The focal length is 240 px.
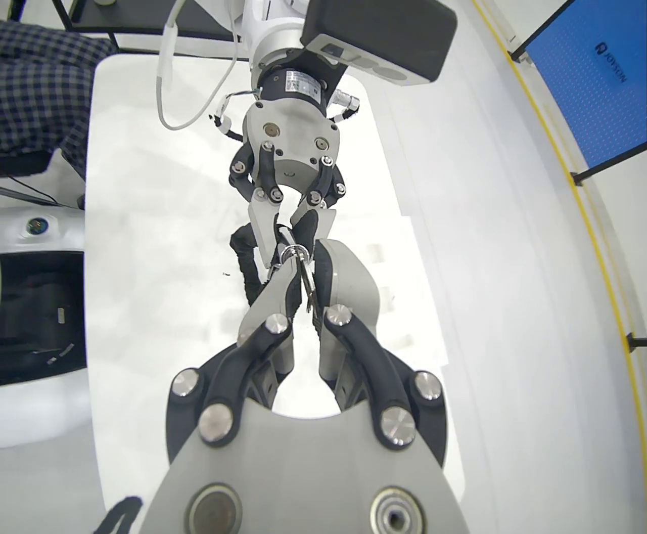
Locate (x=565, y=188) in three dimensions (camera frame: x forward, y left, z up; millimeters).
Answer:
(1822, -2049, 538)

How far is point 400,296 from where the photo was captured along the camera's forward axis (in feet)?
1.567

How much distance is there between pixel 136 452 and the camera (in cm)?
32.0

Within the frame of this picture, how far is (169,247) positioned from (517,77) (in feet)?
10.407

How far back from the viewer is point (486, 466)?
42.32 inches

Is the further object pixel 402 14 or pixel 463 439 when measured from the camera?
pixel 463 439

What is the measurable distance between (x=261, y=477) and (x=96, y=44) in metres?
0.829

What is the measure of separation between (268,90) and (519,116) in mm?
2621

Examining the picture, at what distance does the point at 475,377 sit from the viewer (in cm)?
118.0

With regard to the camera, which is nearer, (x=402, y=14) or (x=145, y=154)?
(x=402, y=14)

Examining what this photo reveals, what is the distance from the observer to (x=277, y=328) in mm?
81

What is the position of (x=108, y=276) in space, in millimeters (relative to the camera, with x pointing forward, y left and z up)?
(364, 325, -35)

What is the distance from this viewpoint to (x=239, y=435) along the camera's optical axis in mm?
56

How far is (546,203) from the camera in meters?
1.687

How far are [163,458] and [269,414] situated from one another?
0.427 m

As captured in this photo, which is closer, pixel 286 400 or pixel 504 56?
pixel 286 400

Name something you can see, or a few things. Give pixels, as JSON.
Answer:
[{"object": "key", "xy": [308, 284]}]

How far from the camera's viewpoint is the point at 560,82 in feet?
6.081
